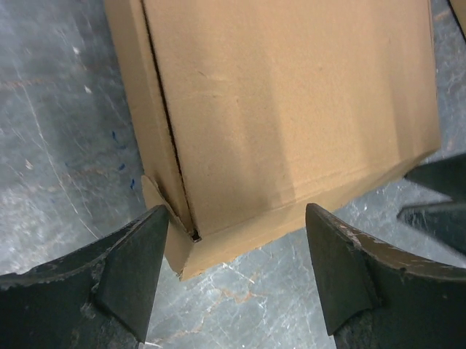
The cardboard at (272, 107) lies roughly 0.060 metres from the fingertips.
